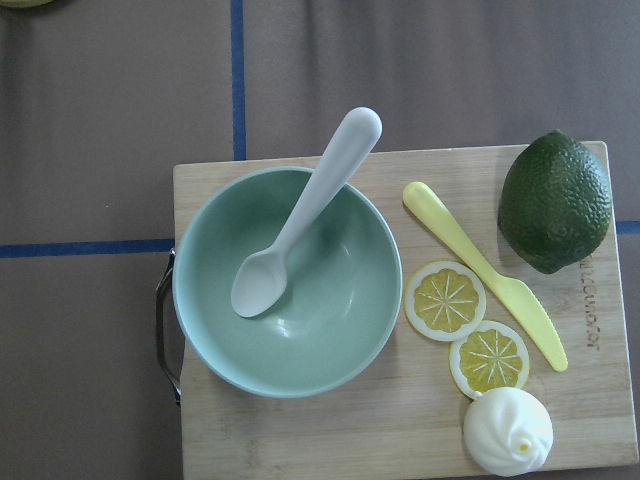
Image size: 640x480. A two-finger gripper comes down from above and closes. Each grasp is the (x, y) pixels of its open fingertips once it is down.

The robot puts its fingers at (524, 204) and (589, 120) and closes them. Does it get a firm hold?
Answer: No

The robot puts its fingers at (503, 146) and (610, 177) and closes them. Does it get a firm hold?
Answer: Yes

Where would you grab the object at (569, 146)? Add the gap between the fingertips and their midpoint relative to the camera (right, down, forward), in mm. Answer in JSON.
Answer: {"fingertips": [[485, 189], [612, 194]], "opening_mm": 90, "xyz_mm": [161, -33, 326]}

